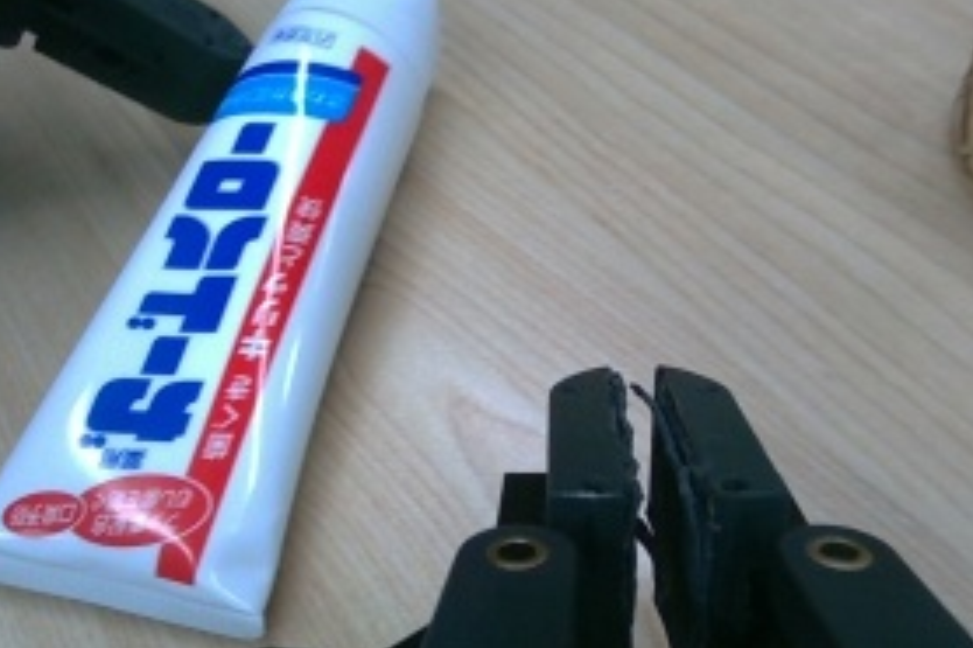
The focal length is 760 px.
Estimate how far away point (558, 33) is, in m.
0.221
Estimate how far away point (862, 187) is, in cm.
18.1
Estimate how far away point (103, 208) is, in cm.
19.5
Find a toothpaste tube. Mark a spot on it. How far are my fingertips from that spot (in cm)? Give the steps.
Where the fingertips would meet: at (628, 440), depth ≈ 11.2 cm
Toothpaste tube: at (131, 520), depth ≈ 12.9 cm
Forward = object depth − fingertip depth = 12.9 − 11.2 = 1.7 cm
Right of the fingertips ≈ -8.3 cm
Down from the fingertips ≈ 1.5 cm
Total distance = √(forward² + right² + down²) = √(1.7² + (-8.3)² + 1.5²) = 8.6 cm
